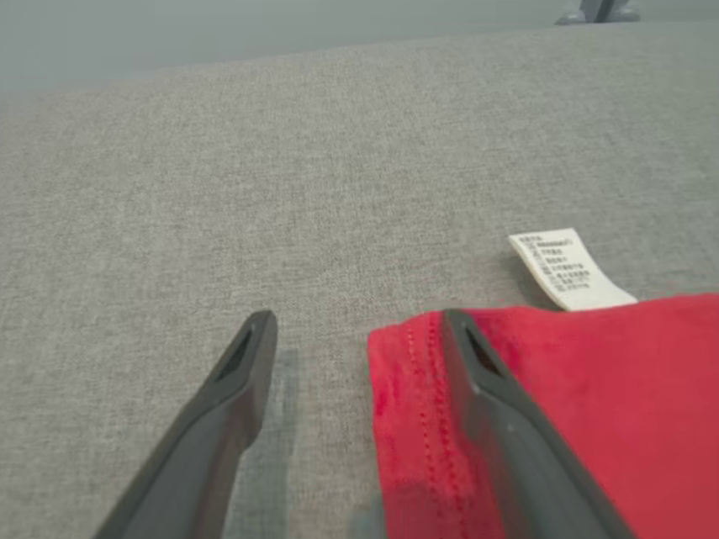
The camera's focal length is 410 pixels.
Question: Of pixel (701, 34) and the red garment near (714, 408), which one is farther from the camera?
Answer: It would be pixel (701, 34).

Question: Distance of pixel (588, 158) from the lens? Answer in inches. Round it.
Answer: 6 inches or so.

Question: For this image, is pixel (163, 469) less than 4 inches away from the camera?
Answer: Yes

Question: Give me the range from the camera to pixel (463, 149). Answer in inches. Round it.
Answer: 7 inches.

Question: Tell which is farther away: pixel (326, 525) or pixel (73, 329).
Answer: Pixel (73, 329) sits farther back.

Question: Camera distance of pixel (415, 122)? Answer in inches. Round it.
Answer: Around 7 inches.

